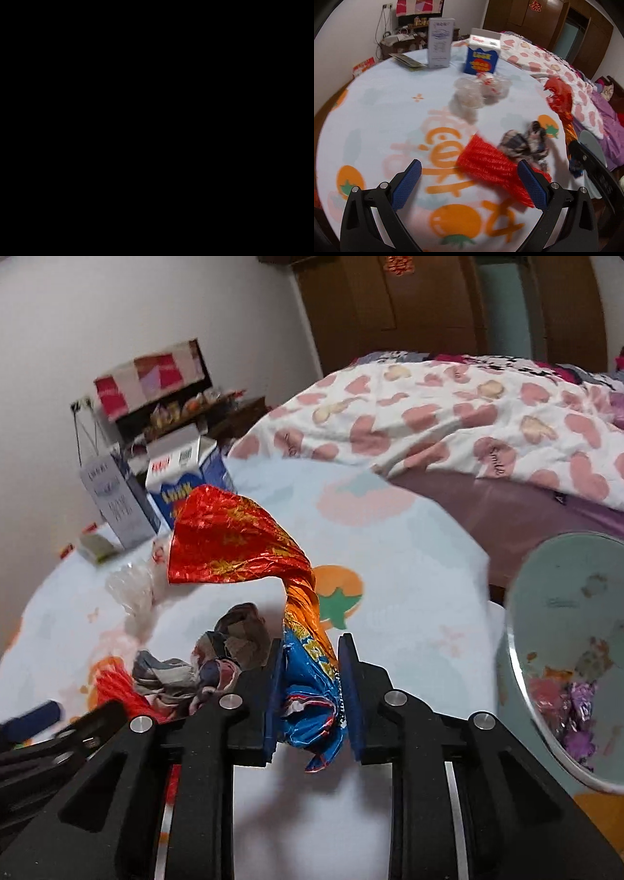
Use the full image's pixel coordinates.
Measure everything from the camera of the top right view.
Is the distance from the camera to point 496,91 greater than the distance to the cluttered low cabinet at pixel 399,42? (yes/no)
No
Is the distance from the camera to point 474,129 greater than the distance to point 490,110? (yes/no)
No
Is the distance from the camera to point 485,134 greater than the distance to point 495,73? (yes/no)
No
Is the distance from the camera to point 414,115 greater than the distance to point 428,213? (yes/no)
Yes
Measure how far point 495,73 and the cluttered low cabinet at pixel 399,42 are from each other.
1560 mm
